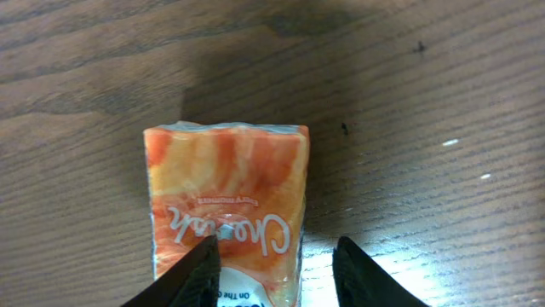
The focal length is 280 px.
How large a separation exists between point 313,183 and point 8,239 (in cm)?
15.2

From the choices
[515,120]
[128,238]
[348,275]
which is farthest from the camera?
[128,238]

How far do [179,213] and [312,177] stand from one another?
5.1 centimetres

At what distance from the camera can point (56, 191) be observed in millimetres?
128

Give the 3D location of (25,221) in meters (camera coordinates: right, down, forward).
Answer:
(-0.121, 0.033, 0.133)

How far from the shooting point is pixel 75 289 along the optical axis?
0.13 metres

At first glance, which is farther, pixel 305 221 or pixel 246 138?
pixel 305 221

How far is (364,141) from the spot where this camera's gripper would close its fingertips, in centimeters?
5.3

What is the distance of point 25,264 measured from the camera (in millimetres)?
136

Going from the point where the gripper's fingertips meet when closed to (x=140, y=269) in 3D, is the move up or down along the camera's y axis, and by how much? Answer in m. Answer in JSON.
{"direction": "down", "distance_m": 0.020}

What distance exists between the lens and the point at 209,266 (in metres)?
0.09

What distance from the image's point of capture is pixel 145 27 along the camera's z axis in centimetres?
11.1

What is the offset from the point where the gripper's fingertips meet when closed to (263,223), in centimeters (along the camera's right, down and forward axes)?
(-0.3, -1.2, -0.8)

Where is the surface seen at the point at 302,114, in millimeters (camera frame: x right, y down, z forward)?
(11, -15, 107)

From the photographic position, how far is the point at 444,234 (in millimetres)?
106

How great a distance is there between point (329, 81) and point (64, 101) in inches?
4.51

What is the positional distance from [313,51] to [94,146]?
0.10m

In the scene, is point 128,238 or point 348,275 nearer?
point 348,275

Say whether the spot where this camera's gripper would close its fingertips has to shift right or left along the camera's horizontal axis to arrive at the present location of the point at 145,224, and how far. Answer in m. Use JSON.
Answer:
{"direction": "left", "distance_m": 0.057}

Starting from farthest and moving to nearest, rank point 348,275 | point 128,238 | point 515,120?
1. point 128,238
2. point 515,120
3. point 348,275

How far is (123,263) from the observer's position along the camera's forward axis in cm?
12.8

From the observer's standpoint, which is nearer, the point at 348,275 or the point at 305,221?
the point at 348,275

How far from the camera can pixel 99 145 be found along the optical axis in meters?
0.12

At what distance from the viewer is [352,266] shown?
0.07m

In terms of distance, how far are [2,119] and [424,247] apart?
0.19 m

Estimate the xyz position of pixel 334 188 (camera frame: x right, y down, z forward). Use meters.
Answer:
(0.023, 0.014, 0.109)

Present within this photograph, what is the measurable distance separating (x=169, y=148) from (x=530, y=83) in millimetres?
124
